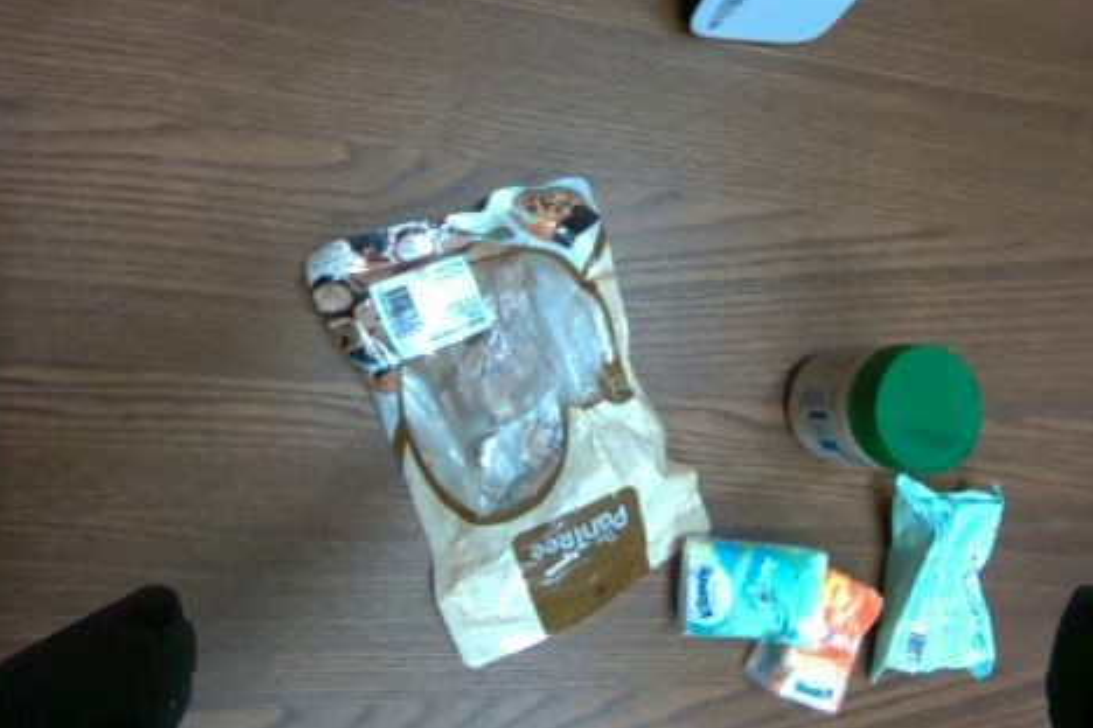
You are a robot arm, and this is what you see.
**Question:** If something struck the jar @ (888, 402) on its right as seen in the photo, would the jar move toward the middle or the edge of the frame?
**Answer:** the middle

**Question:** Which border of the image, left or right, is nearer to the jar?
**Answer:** right

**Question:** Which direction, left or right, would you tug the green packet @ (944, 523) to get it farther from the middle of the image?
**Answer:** right

